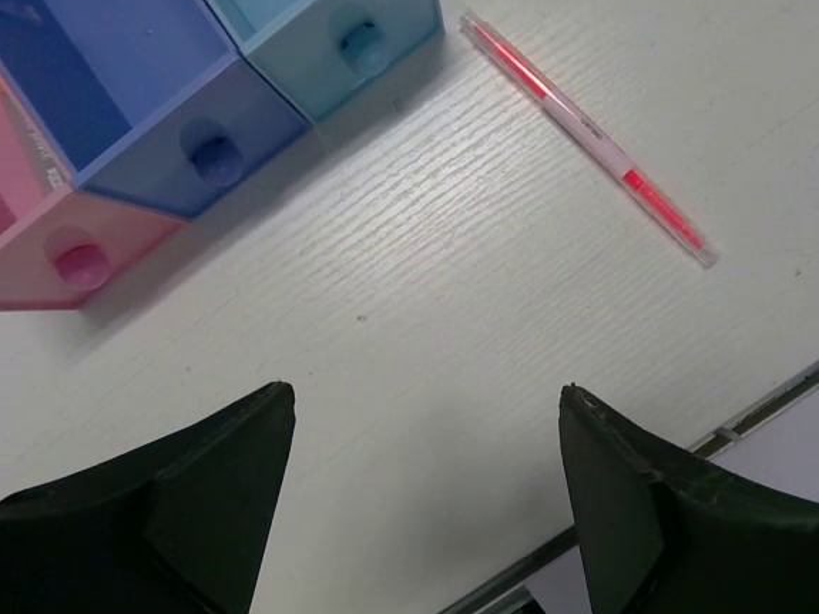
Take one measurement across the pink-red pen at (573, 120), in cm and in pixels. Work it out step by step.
True size ≈ 15.4 cm
Edges: (465, 14), (716, 261)
Apparent size = sqrt((716 - 465)^2 + (261 - 14)^2) = 352 px
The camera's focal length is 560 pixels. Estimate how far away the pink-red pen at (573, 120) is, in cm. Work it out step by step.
Distance = focal length * true size / apparent size = 560 * 15.4 / 352 = 24.5 cm
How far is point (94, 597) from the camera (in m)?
0.067
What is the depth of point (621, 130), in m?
0.244
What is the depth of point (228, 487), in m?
0.106
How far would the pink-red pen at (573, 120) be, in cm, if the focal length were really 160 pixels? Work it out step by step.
Distance = focal length * true size / apparent size = 160 * 15.4 / 352 = 7.0 cm
